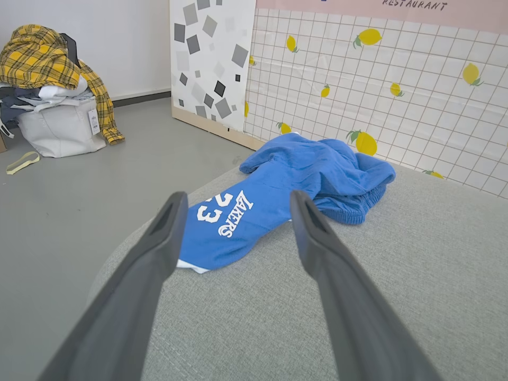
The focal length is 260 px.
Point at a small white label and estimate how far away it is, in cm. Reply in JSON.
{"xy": [93, 111], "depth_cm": 115.1}
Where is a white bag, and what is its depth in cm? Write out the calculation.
Pixel: (56, 130)
Endpoints: (26, 139), (90, 125)
Apparent span = √((90 − 26)² + (139 − 125)²) = 66 px
Physical span ≈ 29.1 cm
Distance from the camera = focal length × physical span / apparent span = 260 × 29.1 / 66 = 114.6 cm
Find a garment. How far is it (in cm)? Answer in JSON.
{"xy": [343, 178], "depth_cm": 30.9}
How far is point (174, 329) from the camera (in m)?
0.229
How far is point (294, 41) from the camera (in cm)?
98.7
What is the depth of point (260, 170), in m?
0.329
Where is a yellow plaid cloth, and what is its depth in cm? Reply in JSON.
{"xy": [35, 66], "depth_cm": 93.0}
